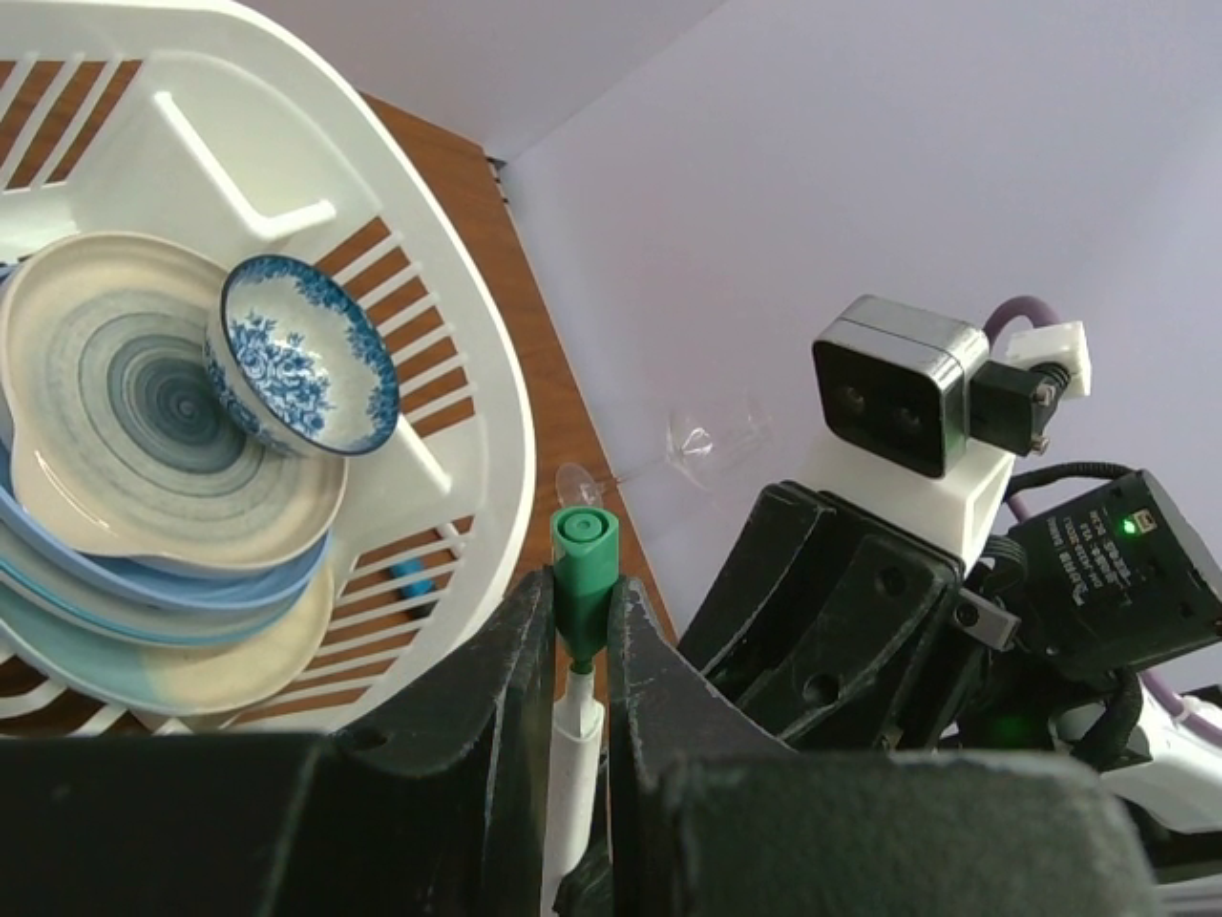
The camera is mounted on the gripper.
Query: Planning a pinch grasp on the small green pen cap: how wide is it? In mm, please.
Result: 10 mm
Query: What's the distance from my viewpoint to the blue-patterned small bowl? In mm, please.
Result: 446 mm
Query: What is the true 3D distance from the small green pen cap at pixel (x=583, y=533) to the blue-patterned small bowl at pixel (x=298, y=363)? In mm, please.
Result: 374 mm
